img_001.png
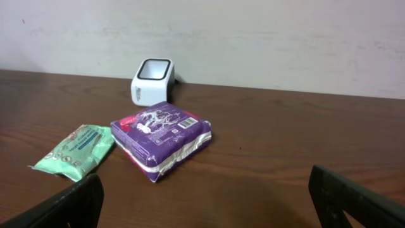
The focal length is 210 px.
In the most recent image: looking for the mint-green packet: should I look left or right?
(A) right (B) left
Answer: B
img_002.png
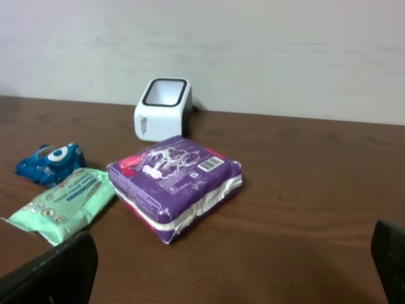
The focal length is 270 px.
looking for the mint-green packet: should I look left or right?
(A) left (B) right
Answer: A
